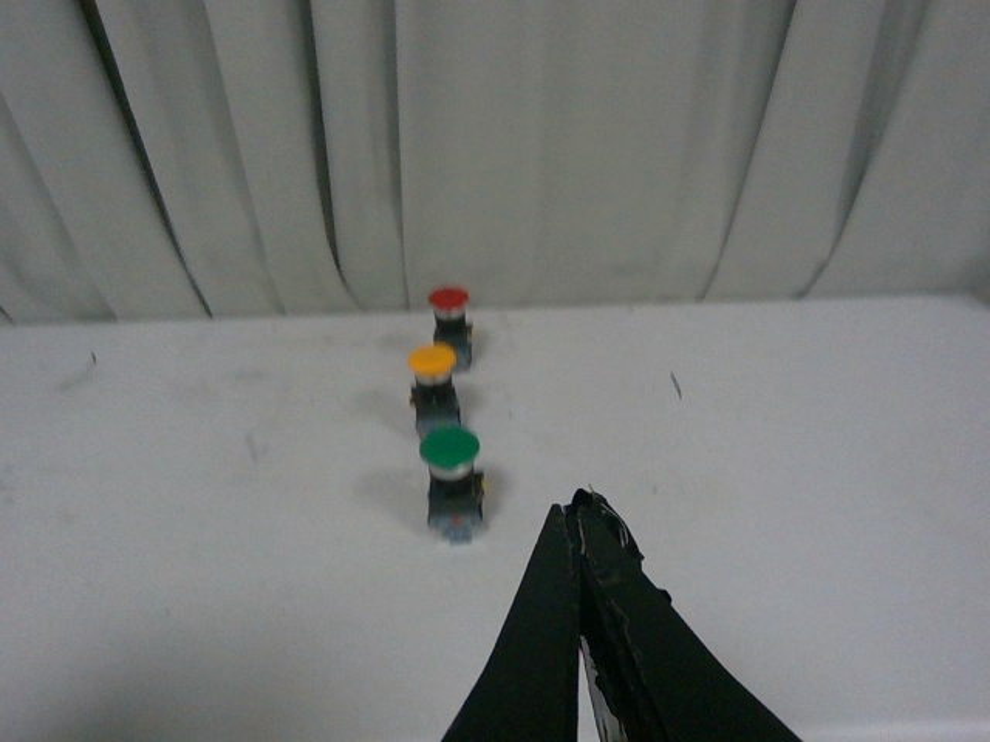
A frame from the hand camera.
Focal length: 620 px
1. Depth of the yellow cap from the viewer, in inches? A rough figure will do. Tell me briefly.
Approximately 19 inches.
2. The green button @ 449,447 to the red-capped button @ 452,297, how far, in inches? A rough figure will do. Tell me briefly.
About 8 inches apart.
